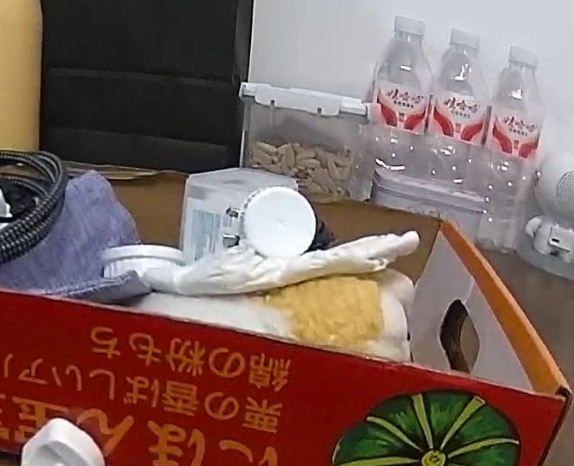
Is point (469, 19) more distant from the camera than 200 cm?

Nope.

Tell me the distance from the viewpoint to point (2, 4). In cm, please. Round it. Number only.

47

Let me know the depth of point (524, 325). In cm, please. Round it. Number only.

22

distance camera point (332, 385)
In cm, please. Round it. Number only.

18

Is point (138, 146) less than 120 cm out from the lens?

Yep.

